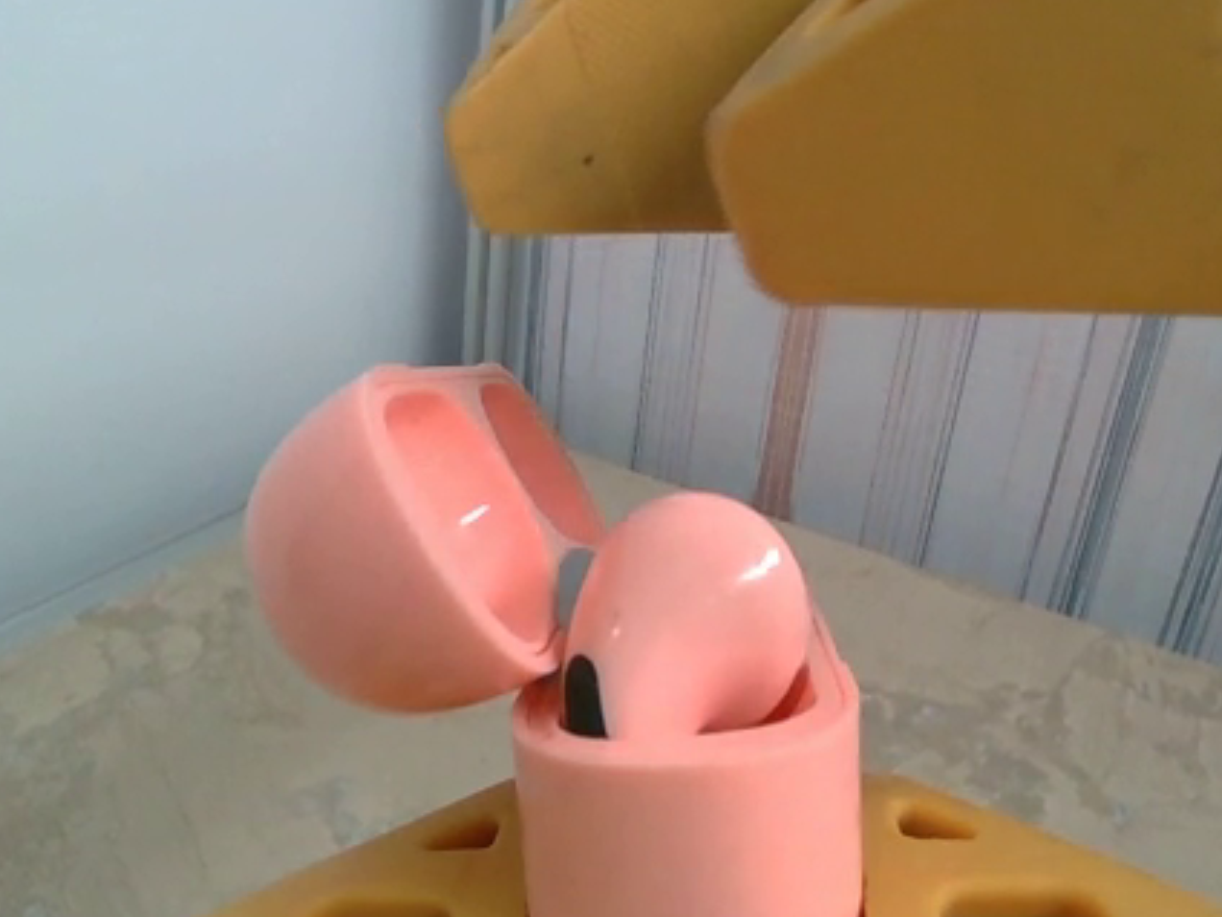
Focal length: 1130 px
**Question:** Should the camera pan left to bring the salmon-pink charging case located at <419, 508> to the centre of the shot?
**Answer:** yes

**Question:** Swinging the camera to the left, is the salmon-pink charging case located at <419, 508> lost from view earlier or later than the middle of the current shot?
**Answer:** later

